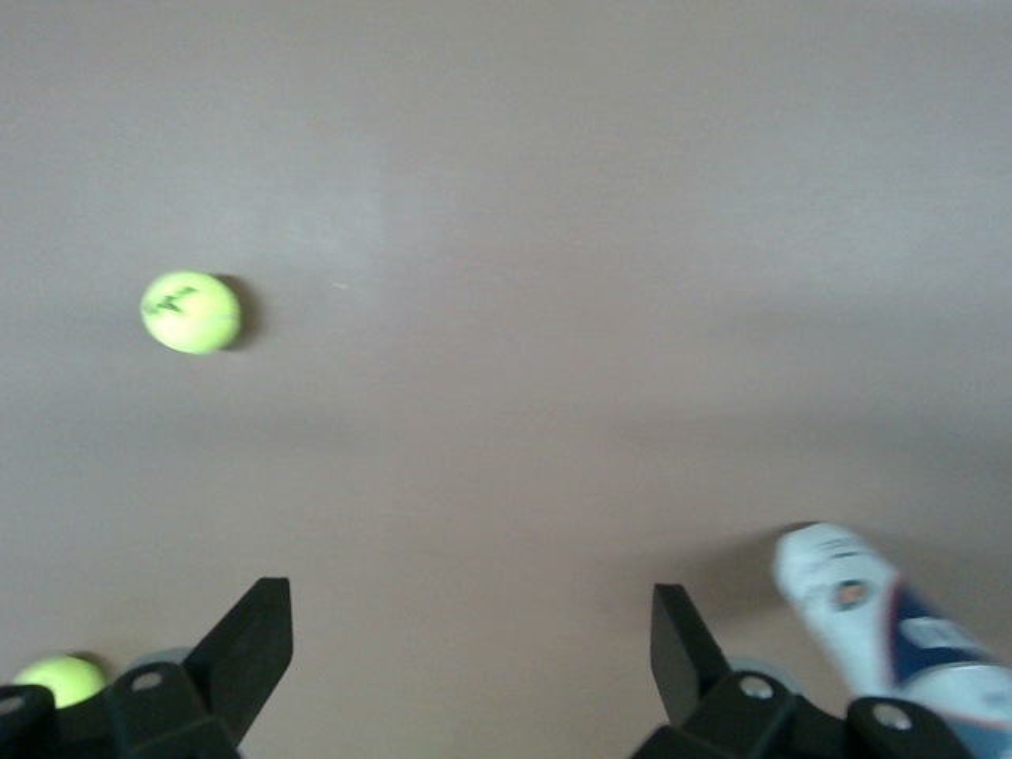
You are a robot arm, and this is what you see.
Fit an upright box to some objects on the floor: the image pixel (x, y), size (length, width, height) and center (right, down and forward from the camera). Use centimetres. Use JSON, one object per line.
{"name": "yellow tennis ball", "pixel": [187, 312], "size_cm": [6.6, 6.4, 6.1], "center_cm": [-25.8, -5.7, 52.0]}

